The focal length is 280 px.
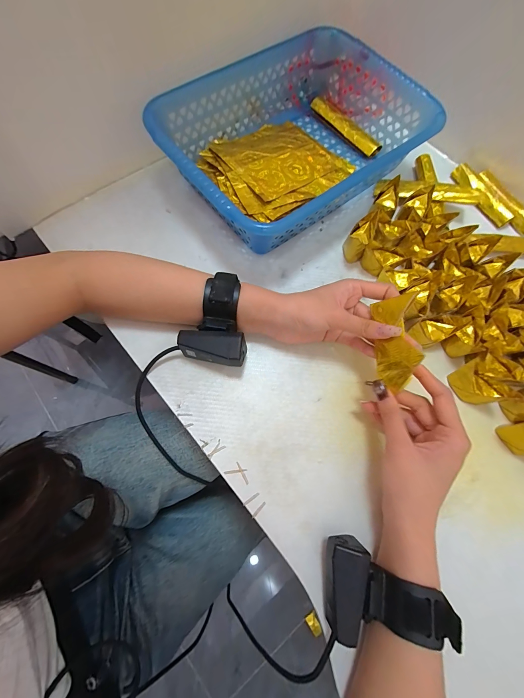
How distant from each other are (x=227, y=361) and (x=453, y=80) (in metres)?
0.764

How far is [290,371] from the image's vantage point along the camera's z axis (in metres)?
0.325

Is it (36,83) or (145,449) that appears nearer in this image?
(36,83)

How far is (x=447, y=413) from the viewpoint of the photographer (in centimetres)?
24.5

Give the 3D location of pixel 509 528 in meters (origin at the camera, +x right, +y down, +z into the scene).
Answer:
(0.248, 0.180, 0.283)

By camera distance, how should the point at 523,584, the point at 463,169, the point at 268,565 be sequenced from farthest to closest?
1. the point at 268,565
2. the point at 463,169
3. the point at 523,584

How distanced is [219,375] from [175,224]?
8.73 inches

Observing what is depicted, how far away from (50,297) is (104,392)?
2.977 ft

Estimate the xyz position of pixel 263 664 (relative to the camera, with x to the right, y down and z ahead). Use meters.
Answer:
(0.005, 0.899, 0.804)

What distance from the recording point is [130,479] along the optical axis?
38.1 centimetres

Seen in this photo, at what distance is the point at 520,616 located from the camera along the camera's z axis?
26.1 centimetres

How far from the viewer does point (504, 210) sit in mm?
400

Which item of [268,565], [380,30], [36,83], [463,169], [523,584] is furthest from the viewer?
[268,565]

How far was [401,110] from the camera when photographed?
1.277 ft

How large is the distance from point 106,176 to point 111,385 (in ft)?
2.788

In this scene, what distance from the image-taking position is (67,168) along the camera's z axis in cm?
33.1

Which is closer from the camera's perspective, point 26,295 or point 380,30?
point 26,295

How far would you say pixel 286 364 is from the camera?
0.327m

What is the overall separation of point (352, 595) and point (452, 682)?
127mm

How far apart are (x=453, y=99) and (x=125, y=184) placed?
0.711 meters

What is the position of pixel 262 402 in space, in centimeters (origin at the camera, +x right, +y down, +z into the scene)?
(0.1, 5.9, 31.2)

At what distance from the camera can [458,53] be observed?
0.543 metres

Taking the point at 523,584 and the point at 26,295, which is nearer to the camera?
the point at 26,295
